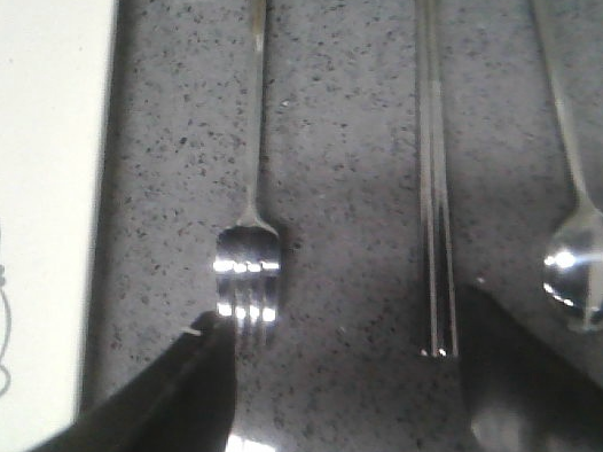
**Question:** Find: distance between gripper tips and the fork near (248, 247). Report lengths in millimetres.
**Answer:** Approximately 117 millimetres.

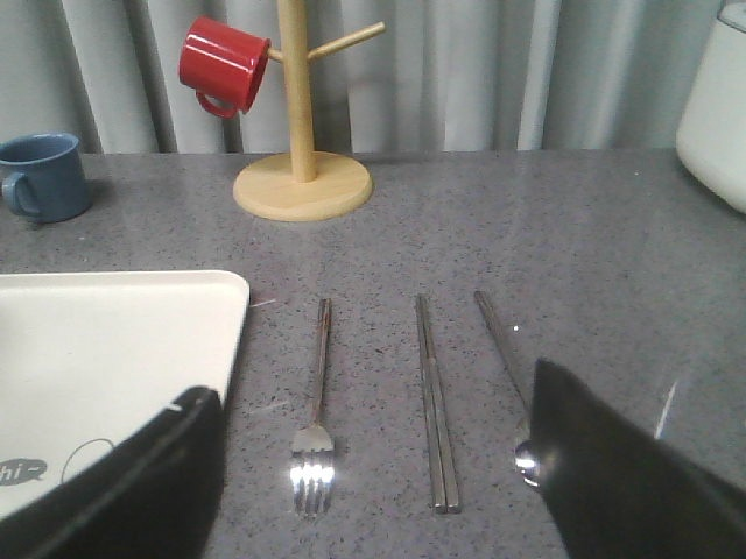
**Question:** Find: distance between gripper tips and the fork near (311, 472). Report lengths in millimetres.
**Answer:** Approximately 232 millimetres.

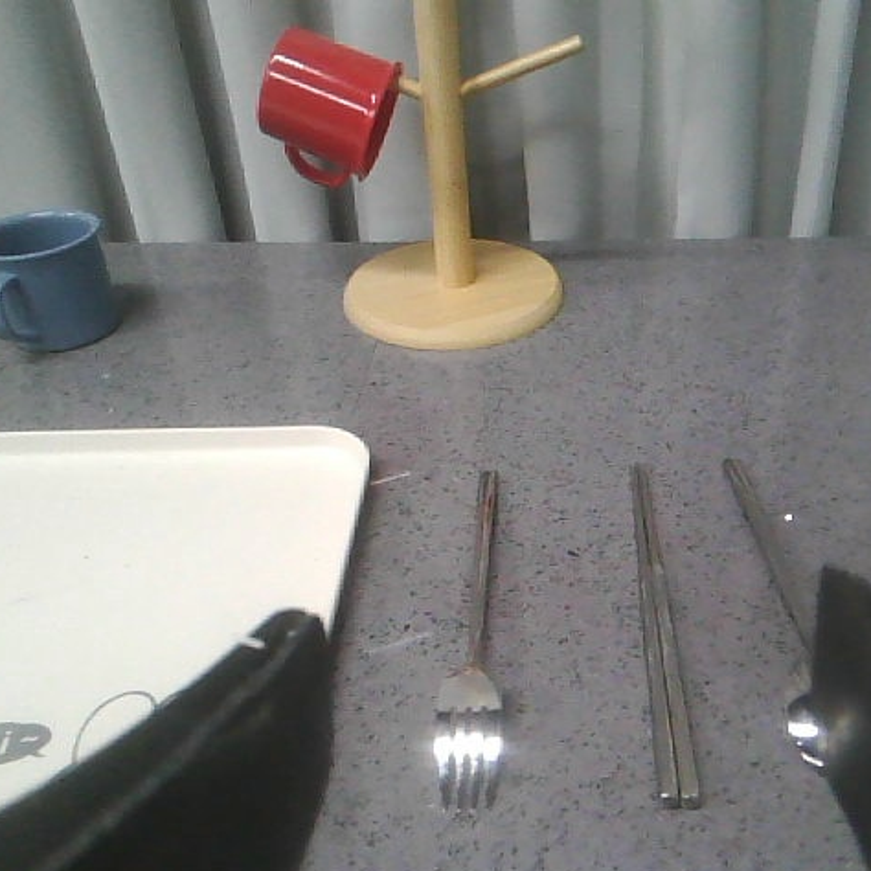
**Question:** Find: distance between gripper tips and the fork near (467, 743). Report lengths in millimetres.
**Answer:** Approximately 233 millimetres.

